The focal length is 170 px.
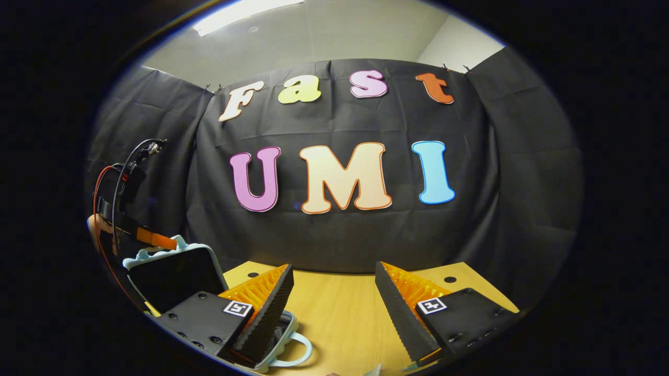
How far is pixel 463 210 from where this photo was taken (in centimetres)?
61.8

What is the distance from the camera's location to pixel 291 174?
708 millimetres

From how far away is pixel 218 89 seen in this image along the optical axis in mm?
863

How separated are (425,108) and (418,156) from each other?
315 millimetres

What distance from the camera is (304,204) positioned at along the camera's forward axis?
2.272 feet

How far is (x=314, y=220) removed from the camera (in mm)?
689

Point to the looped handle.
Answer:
[295, 352]

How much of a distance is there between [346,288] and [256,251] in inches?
19.24

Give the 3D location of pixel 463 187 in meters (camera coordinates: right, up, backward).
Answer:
(0.598, 0.028, -0.618)

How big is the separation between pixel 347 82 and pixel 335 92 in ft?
0.371

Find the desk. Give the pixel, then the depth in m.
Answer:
(339, 313), 0.408 m

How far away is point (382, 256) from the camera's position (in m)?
0.661

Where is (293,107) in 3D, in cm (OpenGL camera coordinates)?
(-21.4, 49.7, -75.1)

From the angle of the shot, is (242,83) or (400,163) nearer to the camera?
(400,163)

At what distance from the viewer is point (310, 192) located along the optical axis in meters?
0.691

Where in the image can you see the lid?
(172, 277)

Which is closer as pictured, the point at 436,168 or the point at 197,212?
the point at 436,168

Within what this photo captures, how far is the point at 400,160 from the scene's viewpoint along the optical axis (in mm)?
676

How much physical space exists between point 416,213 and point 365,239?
0.822ft

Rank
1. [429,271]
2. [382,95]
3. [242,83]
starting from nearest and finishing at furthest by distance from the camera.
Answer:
1. [429,271]
2. [382,95]
3. [242,83]
